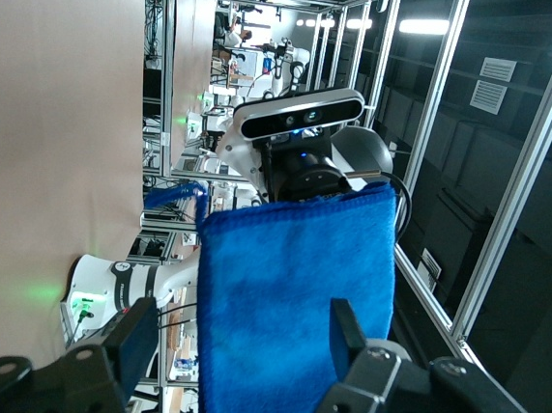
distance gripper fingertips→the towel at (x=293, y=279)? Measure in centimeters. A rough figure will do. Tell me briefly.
The separation between the fingertips and the towel at (x=293, y=279) measures 5 centimeters.

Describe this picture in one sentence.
A blue cloth hangs near two black gripper fingers, with a camera-equipped robot arm, metal framing and a cluttered lab in a view that appears turned on its side.

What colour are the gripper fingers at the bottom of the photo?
Black

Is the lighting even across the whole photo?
No, the right side is much darker than the left, apart from some bright ceiling lights.

